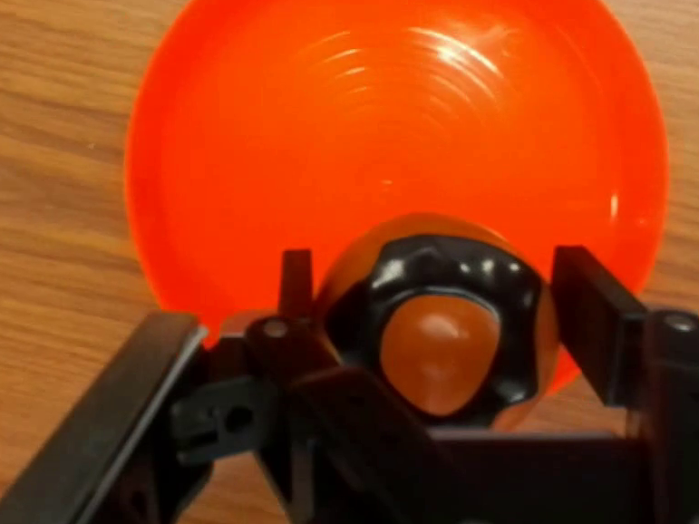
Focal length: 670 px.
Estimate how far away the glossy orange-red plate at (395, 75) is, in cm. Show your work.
Actual span ≈ 18.1 cm
Opposite edges: (128, 132), (650, 86)
Apparent span = √((650 - 128)² + (132 - 86)²) = 524 px
Distance from the camera = focal length · actual span / apparent span = 670 · 18.1 / 524 = 23.1 cm
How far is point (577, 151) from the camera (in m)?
0.241
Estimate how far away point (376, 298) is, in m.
0.153
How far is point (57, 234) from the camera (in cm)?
26.2
